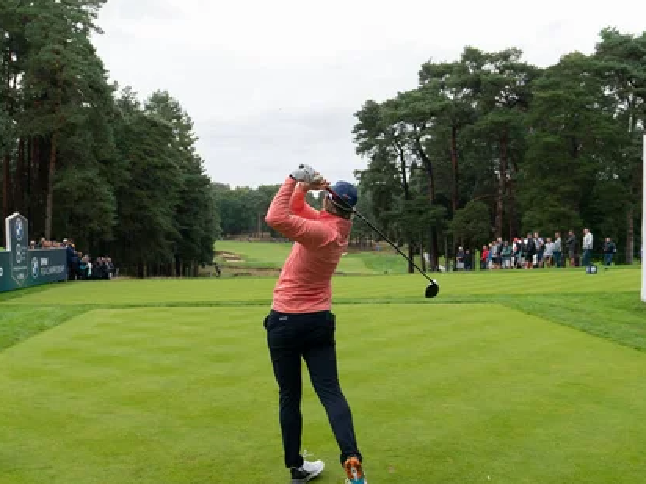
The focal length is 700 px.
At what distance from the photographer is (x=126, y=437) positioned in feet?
20.9

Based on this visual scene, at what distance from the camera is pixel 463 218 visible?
57.3 m

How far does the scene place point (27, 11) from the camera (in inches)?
1805

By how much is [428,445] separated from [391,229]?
64.7 meters

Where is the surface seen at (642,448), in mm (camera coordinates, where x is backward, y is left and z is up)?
(-5962, -2664, -1729)

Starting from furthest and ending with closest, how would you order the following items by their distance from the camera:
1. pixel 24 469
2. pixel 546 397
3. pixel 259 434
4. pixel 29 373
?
1. pixel 29 373
2. pixel 546 397
3. pixel 259 434
4. pixel 24 469

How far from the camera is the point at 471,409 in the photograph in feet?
23.9

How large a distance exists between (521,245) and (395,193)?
27.5m

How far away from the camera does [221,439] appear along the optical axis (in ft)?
20.6

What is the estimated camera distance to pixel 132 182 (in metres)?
61.0

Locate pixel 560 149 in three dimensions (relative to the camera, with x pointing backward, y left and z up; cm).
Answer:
(-5296, -1771, 691)

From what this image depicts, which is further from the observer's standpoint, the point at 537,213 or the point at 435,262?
the point at 435,262

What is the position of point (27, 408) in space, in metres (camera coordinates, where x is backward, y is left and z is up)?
(-7.41, 3.14, -1.77)

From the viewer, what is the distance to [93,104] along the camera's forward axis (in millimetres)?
48318

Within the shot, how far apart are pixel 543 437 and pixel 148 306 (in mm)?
13916

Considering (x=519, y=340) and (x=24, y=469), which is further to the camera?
(x=519, y=340)

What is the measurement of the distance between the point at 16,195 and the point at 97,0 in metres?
16.3

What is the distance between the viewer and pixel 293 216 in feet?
15.8

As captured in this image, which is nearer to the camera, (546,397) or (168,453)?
(168,453)

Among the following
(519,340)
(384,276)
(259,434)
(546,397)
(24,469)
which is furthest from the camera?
(384,276)

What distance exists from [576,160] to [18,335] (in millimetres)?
47474

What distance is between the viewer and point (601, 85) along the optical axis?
182 ft

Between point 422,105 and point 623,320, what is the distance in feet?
146
